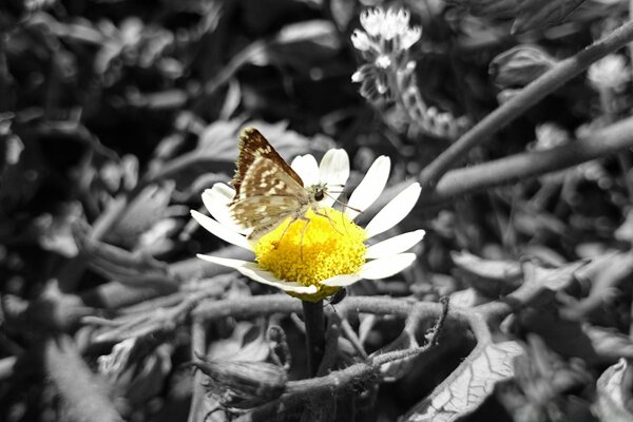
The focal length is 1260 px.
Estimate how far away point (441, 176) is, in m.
0.208
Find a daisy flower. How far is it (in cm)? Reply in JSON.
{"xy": [320, 236], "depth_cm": 17.1}
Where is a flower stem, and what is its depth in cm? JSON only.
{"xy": [314, 333], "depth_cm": 17.3}
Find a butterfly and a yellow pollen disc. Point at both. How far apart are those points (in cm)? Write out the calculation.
Butterfly: pixel (268, 188), depth ≈ 17.2 cm
Yellow pollen disc: pixel (313, 250), depth ≈ 16.9 cm
Offset across the image ≈ 1.0 cm
Depth offset = 17.2 - 16.9 = 0.3 cm
Total distance = sqrt(offset across the image^2 + depth offset^2) = sqrt(1.0^2 + 0.3^2) = 1.0 cm
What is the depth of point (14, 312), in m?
0.219
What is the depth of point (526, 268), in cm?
19.6
